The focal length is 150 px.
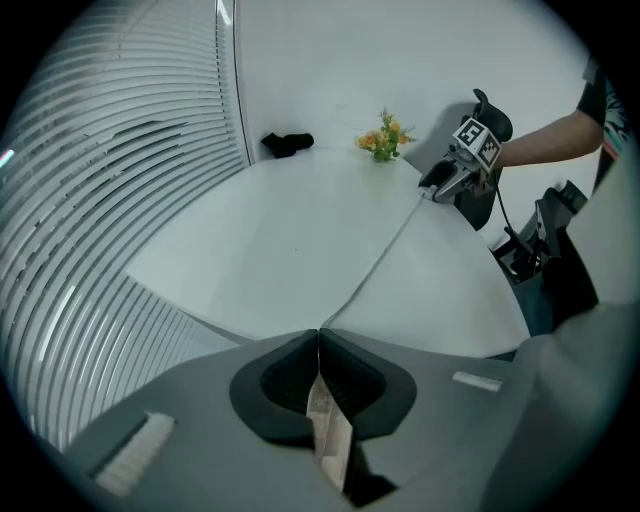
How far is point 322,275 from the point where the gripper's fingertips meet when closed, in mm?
56

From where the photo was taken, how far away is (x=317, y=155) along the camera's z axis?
537mm

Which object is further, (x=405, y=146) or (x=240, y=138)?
(x=405, y=146)

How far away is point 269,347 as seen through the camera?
7.9 centimetres

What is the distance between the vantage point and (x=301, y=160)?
482mm

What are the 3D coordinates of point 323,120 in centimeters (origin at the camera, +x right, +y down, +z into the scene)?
(1.8, -62.5, 56.0)

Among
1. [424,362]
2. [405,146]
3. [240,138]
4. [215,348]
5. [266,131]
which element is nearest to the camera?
[424,362]

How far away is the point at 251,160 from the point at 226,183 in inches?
7.30

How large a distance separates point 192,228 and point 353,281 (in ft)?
0.925

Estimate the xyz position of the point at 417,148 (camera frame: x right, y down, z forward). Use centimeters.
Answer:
(47.2, -51.8, 56.3)

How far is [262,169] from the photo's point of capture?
428 millimetres

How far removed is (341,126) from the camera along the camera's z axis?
0.569 m

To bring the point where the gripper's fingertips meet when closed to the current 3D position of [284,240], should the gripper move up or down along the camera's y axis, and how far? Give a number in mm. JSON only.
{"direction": "up", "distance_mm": 73}

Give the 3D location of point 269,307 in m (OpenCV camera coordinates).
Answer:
(-0.046, 0.048, 0.132)

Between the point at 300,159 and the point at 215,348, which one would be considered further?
the point at 300,159

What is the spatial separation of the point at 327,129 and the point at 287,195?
575 mm

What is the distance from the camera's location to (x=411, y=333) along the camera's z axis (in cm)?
11.2

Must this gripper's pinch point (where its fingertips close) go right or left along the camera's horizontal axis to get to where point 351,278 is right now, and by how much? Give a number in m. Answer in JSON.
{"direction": "right", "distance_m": 0.025}

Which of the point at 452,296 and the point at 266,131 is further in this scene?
the point at 266,131

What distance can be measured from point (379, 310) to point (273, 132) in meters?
0.767

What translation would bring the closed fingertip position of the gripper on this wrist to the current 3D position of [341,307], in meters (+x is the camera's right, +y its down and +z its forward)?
(0.012, -0.006, 0.022)

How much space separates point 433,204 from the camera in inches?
10.53

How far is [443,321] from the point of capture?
115 millimetres

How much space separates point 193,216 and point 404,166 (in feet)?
2.197

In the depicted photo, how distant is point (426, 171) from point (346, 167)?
1.788 ft

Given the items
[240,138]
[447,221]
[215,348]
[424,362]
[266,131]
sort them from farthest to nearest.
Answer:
[266,131] → [240,138] → [447,221] → [215,348] → [424,362]

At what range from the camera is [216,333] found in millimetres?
117
